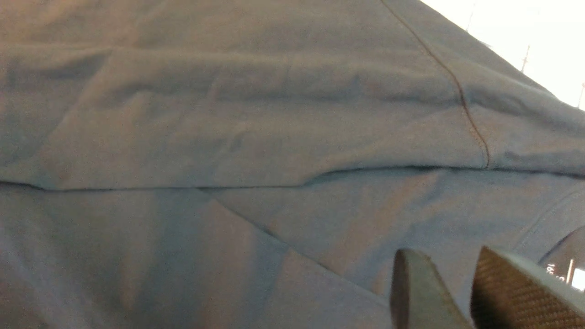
How far is point [526, 54] from me, looking through this camera?

Roughly 29.8 centimetres from the viewpoint.

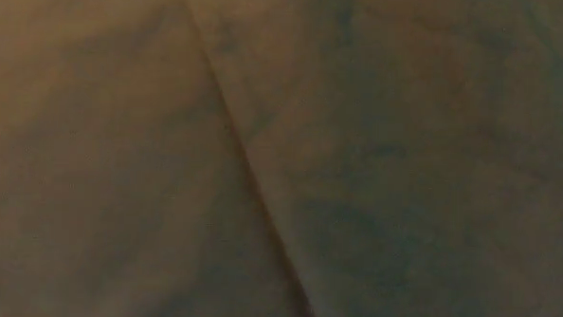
How far is point [16, 163] from me, looking through this camera?

Roughly 33.4 centimetres from the viewpoint.

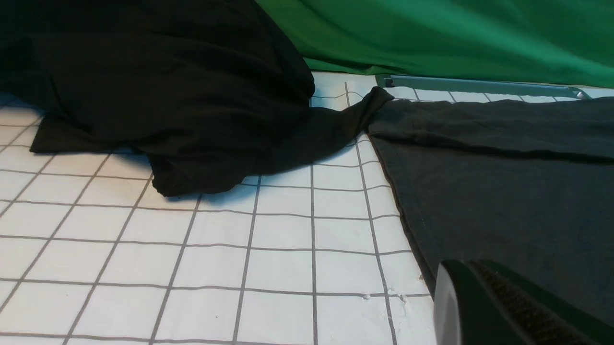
How far is point [188, 160] from me, looking through this camera?

Roughly 33.5 centimetres from the viewpoint.

